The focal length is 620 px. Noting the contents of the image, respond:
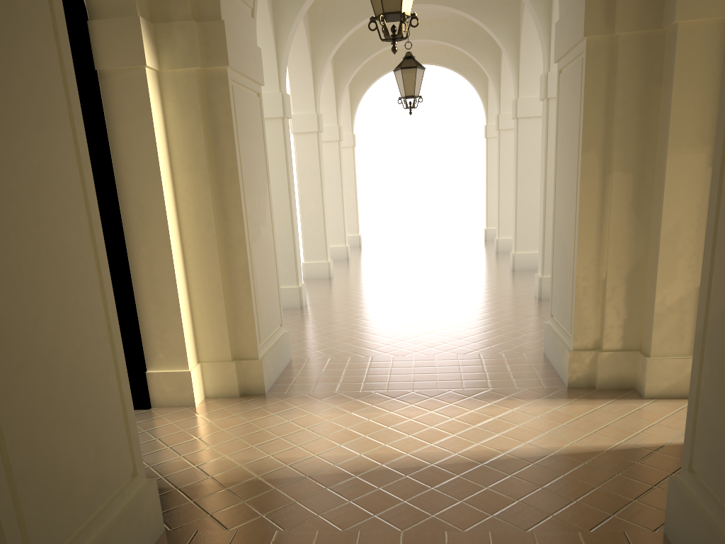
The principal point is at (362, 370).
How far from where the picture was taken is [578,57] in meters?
6.47

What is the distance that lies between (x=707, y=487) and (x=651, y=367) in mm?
3046

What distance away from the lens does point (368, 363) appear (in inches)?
330

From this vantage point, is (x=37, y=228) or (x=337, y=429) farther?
(x=337, y=429)

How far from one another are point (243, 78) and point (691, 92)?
4.62 m

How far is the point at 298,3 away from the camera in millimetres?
10870

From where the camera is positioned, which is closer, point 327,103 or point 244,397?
point 244,397

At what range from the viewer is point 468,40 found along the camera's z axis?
17593mm

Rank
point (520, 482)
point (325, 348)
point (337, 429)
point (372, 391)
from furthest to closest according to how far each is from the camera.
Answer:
1. point (325, 348)
2. point (372, 391)
3. point (337, 429)
4. point (520, 482)

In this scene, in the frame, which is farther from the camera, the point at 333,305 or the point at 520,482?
the point at 333,305

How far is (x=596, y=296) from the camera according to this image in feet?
22.1

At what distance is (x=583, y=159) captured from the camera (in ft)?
20.8

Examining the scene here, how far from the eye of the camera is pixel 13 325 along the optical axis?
304 cm

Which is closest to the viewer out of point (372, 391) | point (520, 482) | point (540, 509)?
point (540, 509)

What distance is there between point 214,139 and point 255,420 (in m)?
3.04

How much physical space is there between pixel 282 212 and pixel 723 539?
10085 millimetres

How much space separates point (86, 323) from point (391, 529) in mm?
2427

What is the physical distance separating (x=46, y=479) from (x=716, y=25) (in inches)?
255

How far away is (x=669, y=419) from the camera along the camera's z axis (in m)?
5.98

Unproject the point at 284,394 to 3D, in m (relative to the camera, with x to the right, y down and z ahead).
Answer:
(-0.93, 0.28, 7.34)

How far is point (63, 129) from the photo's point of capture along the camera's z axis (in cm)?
349

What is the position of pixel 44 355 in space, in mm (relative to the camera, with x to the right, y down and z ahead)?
(-1677, -79, 3275)

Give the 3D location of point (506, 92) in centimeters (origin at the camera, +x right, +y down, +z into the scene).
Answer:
(414, -800, 1781)
